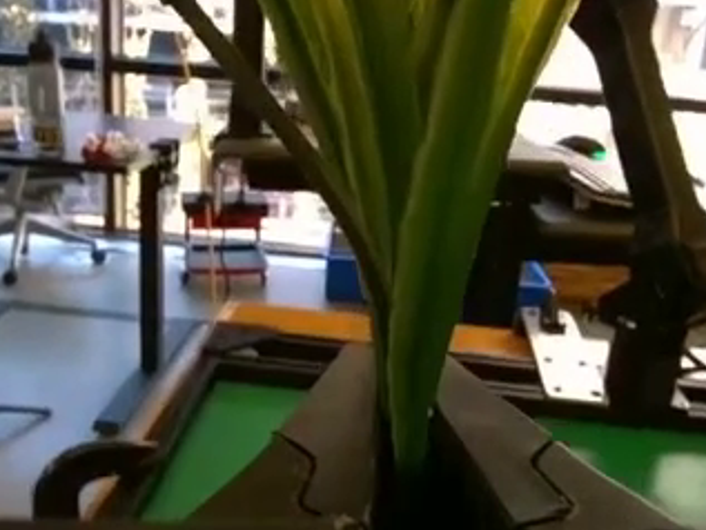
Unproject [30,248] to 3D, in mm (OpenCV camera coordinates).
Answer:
(-1514, -79, 3317)

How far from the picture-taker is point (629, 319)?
598 millimetres

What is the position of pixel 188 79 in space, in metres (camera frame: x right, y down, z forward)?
(-0.762, -0.859, 3.274)

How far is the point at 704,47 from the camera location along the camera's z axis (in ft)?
10.380

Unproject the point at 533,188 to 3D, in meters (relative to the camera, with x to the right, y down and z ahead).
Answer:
(0.241, -0.104, 0.976)

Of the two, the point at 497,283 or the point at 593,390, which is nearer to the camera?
the point at 593,390

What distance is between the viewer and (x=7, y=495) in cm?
176.0

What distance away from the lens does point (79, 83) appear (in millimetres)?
3305

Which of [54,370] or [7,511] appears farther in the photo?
[54,370]

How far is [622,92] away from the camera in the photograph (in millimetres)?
583

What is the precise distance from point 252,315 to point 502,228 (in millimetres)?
393

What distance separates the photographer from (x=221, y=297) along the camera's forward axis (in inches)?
113.74

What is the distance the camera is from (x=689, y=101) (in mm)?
3205

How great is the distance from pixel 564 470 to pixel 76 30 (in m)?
3.592

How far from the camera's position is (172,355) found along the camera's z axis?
7.809 ft

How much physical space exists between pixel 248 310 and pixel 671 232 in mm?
414

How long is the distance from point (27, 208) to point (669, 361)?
3.057 meters

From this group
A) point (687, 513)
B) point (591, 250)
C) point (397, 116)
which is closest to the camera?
point (397, 116)

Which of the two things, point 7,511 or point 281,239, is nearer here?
point 7,511

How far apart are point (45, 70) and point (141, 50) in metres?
1.526

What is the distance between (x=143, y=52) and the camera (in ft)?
10.678

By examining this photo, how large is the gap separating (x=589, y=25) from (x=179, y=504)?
48.9cm

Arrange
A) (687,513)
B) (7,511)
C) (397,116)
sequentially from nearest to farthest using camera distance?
(397,116), (687,513), (7,511)
